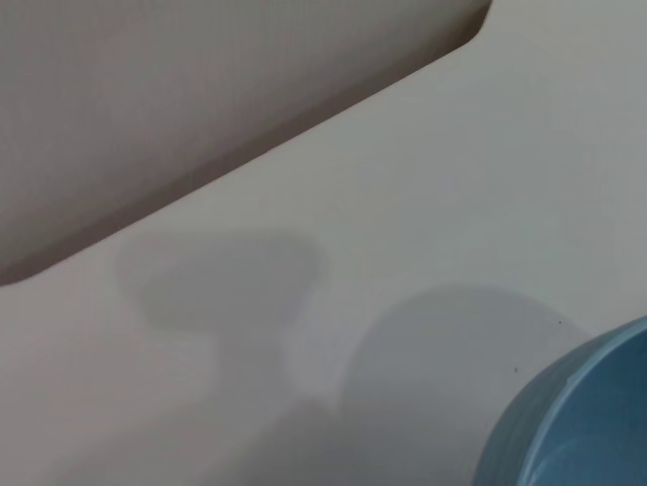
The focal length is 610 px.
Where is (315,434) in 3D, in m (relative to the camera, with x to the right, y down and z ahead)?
(0.000, 0.090, 0.294)

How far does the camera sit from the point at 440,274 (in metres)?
0.334

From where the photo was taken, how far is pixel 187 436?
0.291m

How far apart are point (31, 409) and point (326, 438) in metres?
0.139

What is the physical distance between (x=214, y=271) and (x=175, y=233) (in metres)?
0.032

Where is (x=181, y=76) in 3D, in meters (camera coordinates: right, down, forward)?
(-0.070, -0.088, 0.321)

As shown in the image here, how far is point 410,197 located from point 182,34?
5.91 inches

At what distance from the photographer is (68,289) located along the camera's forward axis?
319 mm

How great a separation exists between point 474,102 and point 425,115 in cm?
3.4

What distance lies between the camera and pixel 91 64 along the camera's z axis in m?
0.280

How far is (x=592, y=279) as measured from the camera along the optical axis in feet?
1.108

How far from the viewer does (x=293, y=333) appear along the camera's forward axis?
315 millimetres

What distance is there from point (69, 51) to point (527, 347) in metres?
0.259

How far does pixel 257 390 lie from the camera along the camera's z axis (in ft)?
0.991

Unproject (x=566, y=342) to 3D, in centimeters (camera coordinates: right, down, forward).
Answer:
(12.9, 5.0, 32.2)

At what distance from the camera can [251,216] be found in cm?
34.3

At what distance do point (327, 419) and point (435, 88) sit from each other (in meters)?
0.215

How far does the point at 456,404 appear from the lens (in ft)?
0.999
